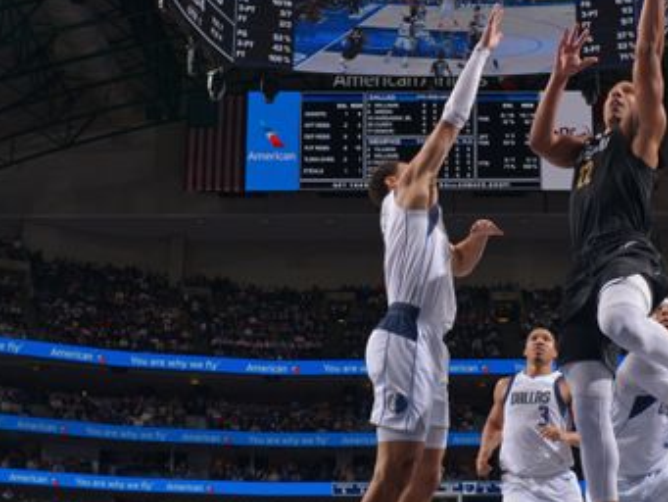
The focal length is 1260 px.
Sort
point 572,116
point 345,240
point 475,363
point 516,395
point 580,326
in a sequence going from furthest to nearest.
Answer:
point 345,240 > point 475,363 > point 572,116 > point 516,395 > point 580,326

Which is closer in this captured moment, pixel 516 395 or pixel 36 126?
pixel 516 395

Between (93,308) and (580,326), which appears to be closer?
(580,326)

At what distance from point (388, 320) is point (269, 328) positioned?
31870 millimetres

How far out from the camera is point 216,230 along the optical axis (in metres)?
39.6

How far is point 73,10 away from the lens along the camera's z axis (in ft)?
97.7

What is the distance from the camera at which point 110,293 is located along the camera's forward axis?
38.1 metres

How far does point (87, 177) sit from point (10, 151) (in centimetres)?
235

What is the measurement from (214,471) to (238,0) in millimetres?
17808

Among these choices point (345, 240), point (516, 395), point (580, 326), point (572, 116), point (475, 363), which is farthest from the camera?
point (345, 240)

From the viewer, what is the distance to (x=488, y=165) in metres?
25.5

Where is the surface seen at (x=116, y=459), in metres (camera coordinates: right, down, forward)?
(-6.34, 6.11, 37.82)

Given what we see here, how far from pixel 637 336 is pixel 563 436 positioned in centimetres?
244

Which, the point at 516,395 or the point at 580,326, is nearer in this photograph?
the point at 580,326

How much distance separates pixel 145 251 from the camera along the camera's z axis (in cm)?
4023

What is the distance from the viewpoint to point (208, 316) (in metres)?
37.9

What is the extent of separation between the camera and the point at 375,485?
5.84 meters

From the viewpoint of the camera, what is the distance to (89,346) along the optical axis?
35.1 m

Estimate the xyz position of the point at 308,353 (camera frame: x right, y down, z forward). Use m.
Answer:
(-0.71, 2.94, 36.52)

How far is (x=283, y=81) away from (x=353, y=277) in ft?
46.0

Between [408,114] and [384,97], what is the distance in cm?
61

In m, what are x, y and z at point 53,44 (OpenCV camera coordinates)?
(-6.83, -5.07, 31.39)

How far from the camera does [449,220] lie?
35.3 metres
